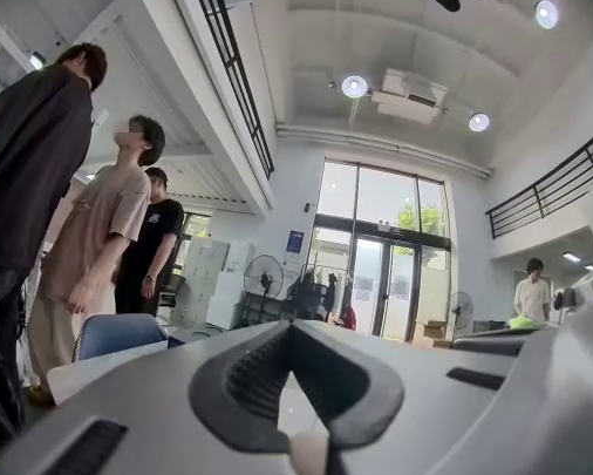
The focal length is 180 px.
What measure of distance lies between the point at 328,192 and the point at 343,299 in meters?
2.547

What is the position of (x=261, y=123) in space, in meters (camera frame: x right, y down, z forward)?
(-0.717, -2.432, 3.339)

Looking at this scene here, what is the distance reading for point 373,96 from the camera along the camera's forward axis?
3140 millimetres

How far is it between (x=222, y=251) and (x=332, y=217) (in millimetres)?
2573

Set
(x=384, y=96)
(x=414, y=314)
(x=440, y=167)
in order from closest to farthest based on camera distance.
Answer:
(x=384, y=96), (x=414, y=314), (x=440, y=167)

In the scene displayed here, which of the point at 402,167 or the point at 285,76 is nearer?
the point at 285,76

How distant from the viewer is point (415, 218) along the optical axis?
4121mm

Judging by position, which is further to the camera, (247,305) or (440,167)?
(440,167)

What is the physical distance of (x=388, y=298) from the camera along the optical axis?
3692 mm

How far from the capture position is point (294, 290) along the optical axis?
3.433 metres

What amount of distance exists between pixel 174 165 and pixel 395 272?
518.8 centimetres

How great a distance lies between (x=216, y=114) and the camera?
1567 mm

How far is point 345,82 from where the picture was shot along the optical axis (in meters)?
2.882

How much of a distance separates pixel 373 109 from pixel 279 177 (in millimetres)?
3044

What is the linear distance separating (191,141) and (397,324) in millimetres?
5311

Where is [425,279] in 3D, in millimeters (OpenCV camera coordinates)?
(3137, 1019, 3720)

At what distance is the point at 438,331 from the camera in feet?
9.543

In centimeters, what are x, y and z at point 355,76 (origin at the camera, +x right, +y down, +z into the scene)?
(121.6, -319.1, 271.6)

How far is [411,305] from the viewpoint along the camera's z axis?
3.608m

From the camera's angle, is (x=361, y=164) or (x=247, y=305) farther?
(x=361, y=164)

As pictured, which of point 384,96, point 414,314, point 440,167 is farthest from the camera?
point 440,167

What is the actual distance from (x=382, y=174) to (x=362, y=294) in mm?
3237

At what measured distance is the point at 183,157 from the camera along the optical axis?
2198mm
